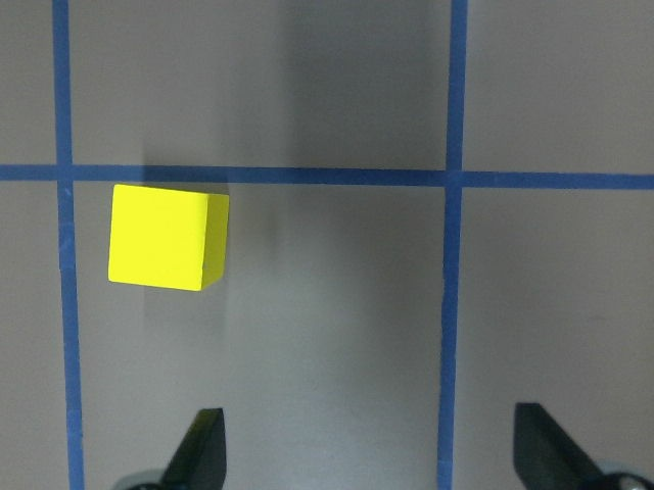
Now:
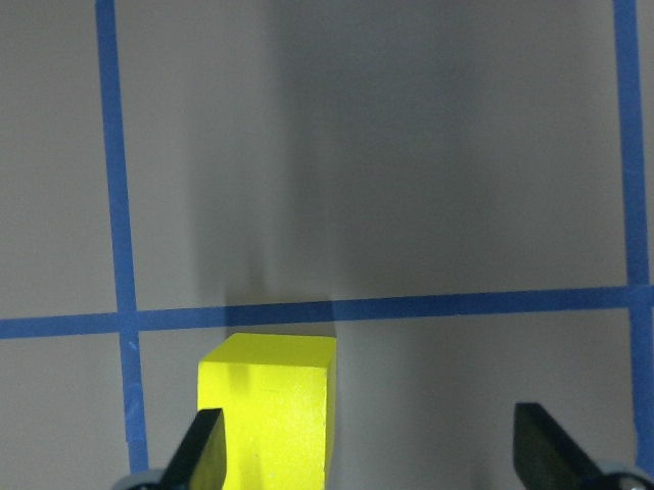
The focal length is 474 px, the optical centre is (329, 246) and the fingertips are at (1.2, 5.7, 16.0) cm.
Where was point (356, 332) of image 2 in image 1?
[244, 192]
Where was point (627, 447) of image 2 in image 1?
[438, 289]
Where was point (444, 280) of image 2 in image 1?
[313, 157]
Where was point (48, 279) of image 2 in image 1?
[1, 133]
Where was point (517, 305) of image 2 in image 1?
[367, 179]
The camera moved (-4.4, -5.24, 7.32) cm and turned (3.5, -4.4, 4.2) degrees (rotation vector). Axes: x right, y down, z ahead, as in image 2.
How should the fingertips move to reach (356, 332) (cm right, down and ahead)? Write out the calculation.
In image 1: (244, 192)
Lens distortion: small
Without the rotation = (244, 192) rotated by (-3.5, 4.4, -4.2) degrees = (279, 227)
Shift in y = 227 - 332 = -105 px
Pixels from centre = 227 - 246 = -19 px
Depth = (focal length * move down - pixels from centre * move ahead) / shift = (474 * (-5.24) - (-19) * 7.32) / (-105) = (-2483.76 - (-139.08)) / (-105) = -2344.68 / (-105) = 22.3 cm
Right of the camera = (x - centre x) * depth / focal length = (356 - 329) * 22.3 / 474 = 1.3 cm
Down from the camera = (y - centre y) * depth / focal length = (332 - 246) * 22.3 / 474 = 4.0 cm
Offset = (right, down, depth) - fingertips = (1.3, 4.0, 22.3) - (1.2, 5.7, 16.0) = (0.1, -1.7, 6.3) cm
Between the fingers? no
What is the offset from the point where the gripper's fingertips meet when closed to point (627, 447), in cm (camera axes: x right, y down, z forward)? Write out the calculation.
In image 1: (438, 289)
Lens distortion: small
Without the rotation = (438, 289) rotated by (-3.5, 4.4, -4.2) degrees = (482, 310)
Shift in x = 482 - 627 = -145 px
Pixels from centre = 482 - 329 = 153 px
Depth = (focal length * move right - pixels from centre * move ahead) / shift = (474 * (-4.4) - 153 * 7.32) / (-145) = (-2085.6 - 1119.96) / (-145) = -3205.56 / (-145) = 22.1 cm
Right of the camera = (x - centre x) * depth / focal length = (627 - 329) * 22.1 / 474 = 13.9 cm
Down from the camera = (y - centre y) * depth / focal length = (447 - 246) * 22.1 / 474 = 9.4 cm
Offset = (right, down, depth) - fingertips = (13.9, 9.4, 22.1) - (1.2, 5.7, 16.0) = (12.7, 3.7, 6.1) cm
Between the fingers? no
